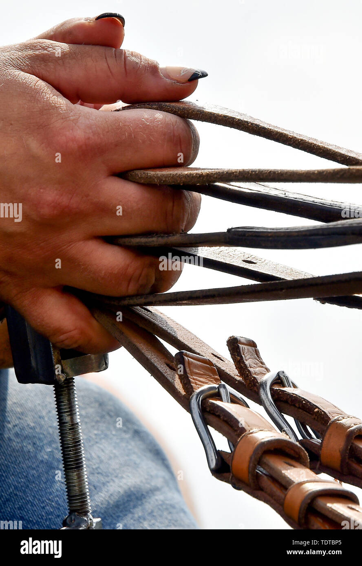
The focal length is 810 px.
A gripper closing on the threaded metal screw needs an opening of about 0.009 m.
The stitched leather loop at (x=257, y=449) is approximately 0.021 m in width.
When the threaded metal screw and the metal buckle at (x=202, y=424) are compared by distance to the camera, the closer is the metal buckle.
